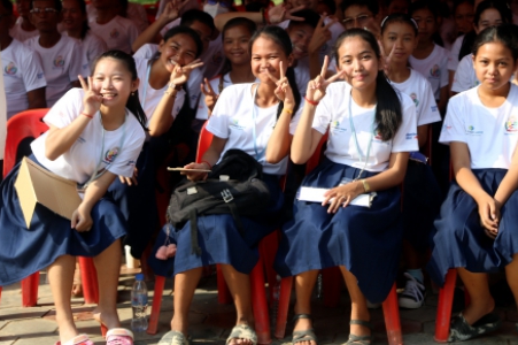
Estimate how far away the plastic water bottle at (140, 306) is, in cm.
380.7
